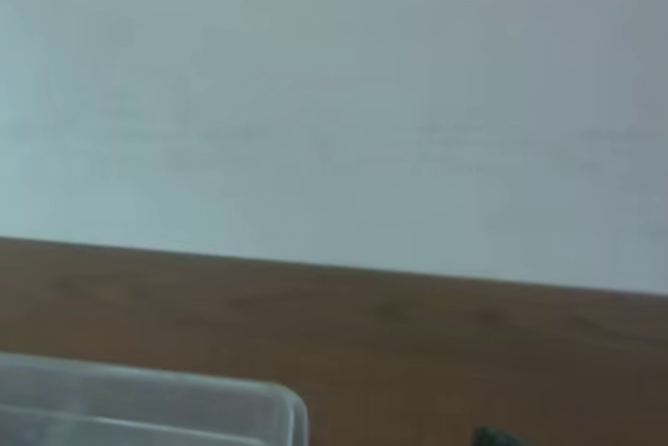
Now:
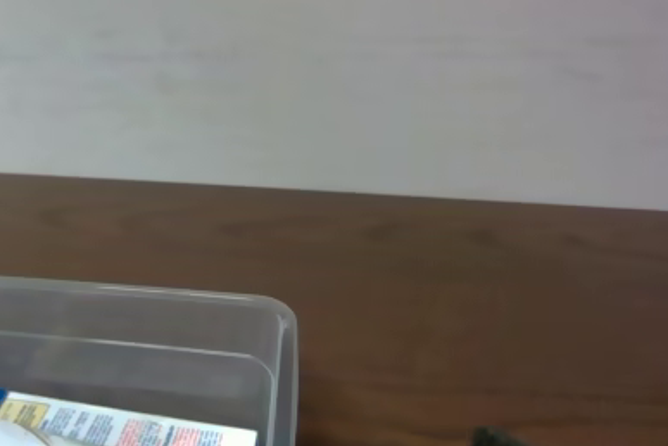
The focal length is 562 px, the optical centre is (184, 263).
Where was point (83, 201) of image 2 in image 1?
[98, 270]
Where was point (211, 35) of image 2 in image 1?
[226, 118]
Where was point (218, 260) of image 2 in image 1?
[228, 334]
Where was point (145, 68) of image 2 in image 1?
[162, 146]
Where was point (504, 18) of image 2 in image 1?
[505, 110]
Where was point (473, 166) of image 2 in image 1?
[479, 247]
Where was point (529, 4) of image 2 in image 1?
[527, 98]
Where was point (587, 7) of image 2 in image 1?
[583, 103]
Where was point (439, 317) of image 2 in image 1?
[446, 400]
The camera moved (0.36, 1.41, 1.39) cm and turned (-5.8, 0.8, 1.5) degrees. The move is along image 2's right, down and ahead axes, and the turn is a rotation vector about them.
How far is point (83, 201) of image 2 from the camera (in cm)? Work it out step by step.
Match in image 1: (98, 270)
Lens distortion: small
Without the rotation = (98, 270) rotated by (5.8, -0.8, -1.5) degrees = (89, 215)
Parallax in y = 215 - 201 = 14 px
Pixels from centre = 215 - 263 = -48 px
Depth = (focal length * move down - pixels from centre * move ahead) / parallax = (562 * 1.41 - (-48) * 1.39) / 14 = (792.42 - (-66.72)) / 14 = 859.14 / 14 = 61.4 cm
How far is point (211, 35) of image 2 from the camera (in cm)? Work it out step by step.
Match in image 1: (226, 118)
Lens distortion: small
Without the rotation = (226, 118) rotated by (5.8, -0.8, -1.5) degrees = (215, 55)
Parallax in y = 55 - 35 = 20 px
Pixels from centre = 55 - 263 = -208 px
Depth = (focal length * move down - pixels from centre * move ahead) / parallax = (562 * 1.41 - (-208) * 1.39) / 20 = (792.42 - (-289.12)) / 20 = 1081.54 / 20 = 54.1 cm
